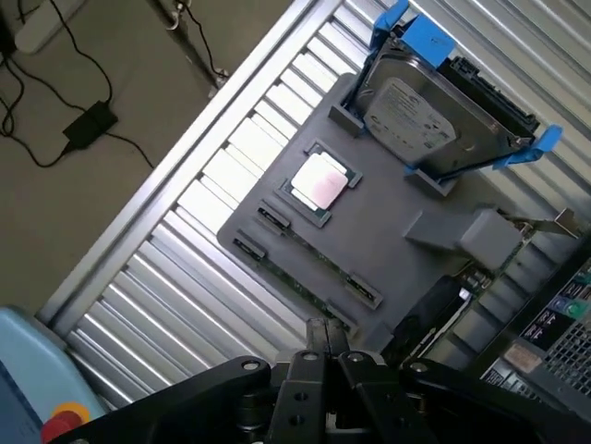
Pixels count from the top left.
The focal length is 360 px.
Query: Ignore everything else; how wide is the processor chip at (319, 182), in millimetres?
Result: 42 mm.
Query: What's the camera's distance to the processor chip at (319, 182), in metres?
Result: 0.335 m.
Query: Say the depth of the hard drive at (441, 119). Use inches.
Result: 9.1 in.
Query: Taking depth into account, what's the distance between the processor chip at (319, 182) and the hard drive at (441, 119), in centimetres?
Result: 13.0 cm.
